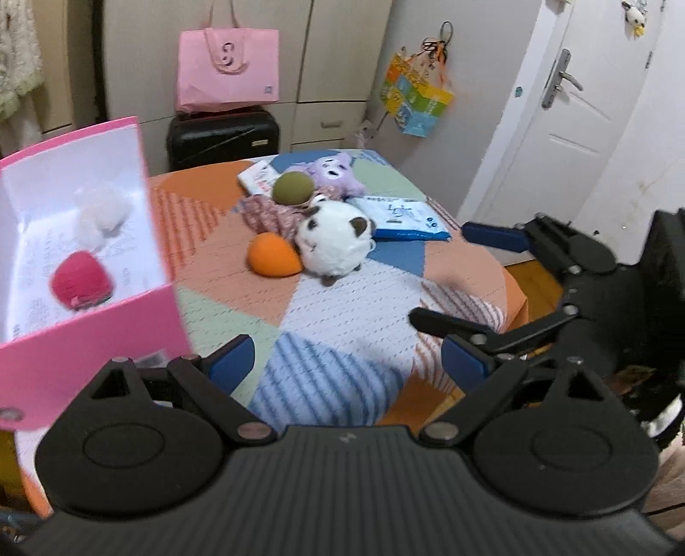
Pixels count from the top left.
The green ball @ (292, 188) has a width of 48mm.
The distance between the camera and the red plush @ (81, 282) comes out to 208mm.
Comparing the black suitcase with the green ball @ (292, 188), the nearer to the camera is the green ball.
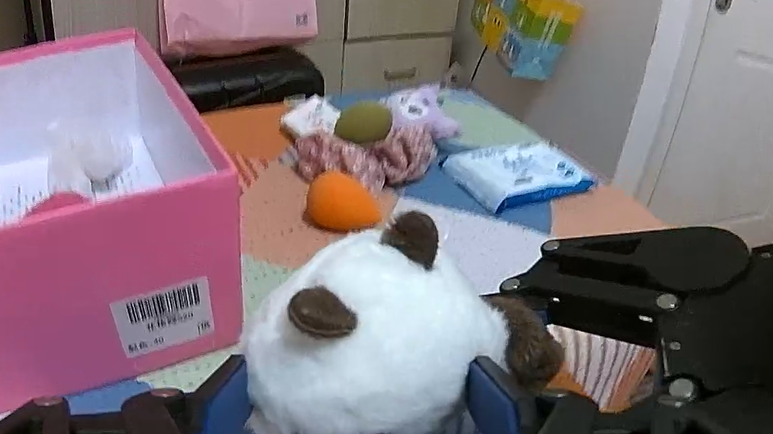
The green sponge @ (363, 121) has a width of 45mm.
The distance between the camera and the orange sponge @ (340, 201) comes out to 369mm.
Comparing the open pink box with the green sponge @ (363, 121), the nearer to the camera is the open pink box.
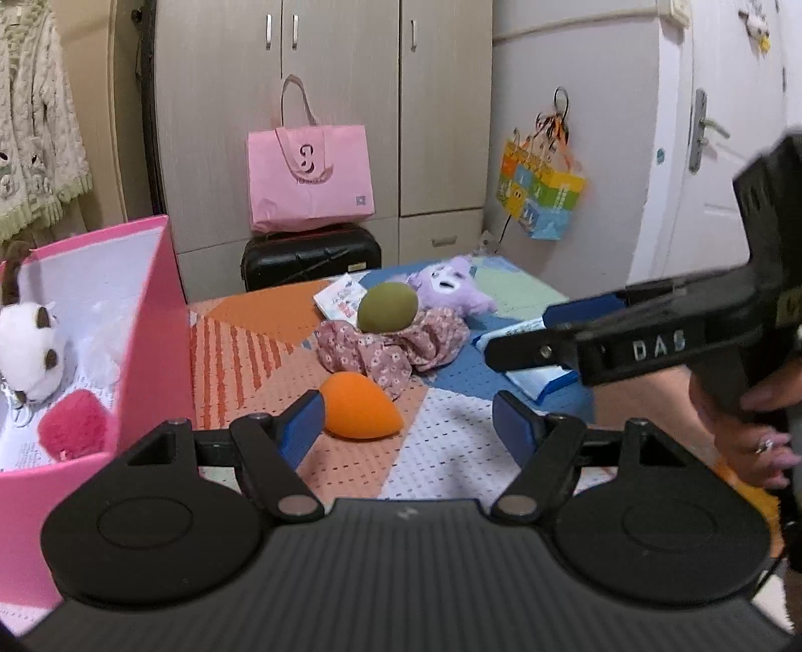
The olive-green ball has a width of 45mm.
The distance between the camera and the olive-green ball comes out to 267mm.
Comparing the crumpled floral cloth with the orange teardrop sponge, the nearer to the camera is the orange teardrop sponge.
